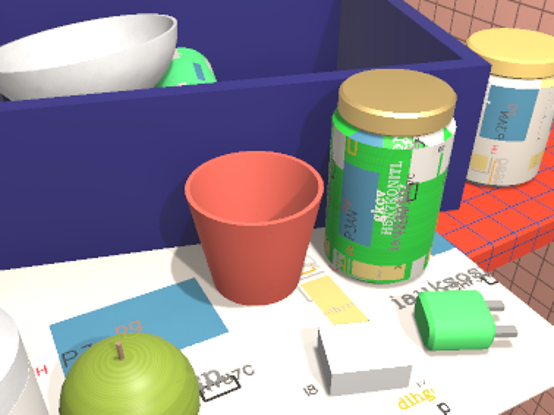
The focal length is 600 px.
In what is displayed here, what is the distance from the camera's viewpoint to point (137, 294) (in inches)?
15.84

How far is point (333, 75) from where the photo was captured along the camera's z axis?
40.4 cm

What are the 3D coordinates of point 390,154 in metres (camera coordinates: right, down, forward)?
(0.065, -0.030, 0.349)

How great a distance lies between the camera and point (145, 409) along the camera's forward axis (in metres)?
0.262

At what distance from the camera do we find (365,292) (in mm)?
405

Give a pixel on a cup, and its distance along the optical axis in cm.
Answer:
(255, 197), 42.2 cm

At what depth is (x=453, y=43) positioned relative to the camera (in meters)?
0.454

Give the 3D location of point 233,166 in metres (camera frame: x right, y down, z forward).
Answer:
(-0.030, -0.028, 0.409)

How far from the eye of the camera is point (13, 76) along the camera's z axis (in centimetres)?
46.7

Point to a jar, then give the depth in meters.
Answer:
(387,173), 0.356 meters

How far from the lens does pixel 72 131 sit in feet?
1.236

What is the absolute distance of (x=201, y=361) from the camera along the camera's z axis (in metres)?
0.354
